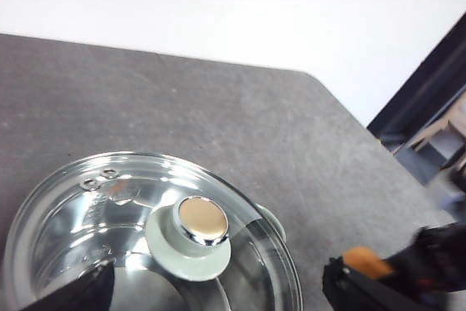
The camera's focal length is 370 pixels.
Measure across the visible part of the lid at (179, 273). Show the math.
True span: about 24.2 cm
Edges: (1, 273), (295, 273)
Apparent span = 295 - 1 = 294 px
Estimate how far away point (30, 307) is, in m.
0.097
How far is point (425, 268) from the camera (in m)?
0.338
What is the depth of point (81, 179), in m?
0.325
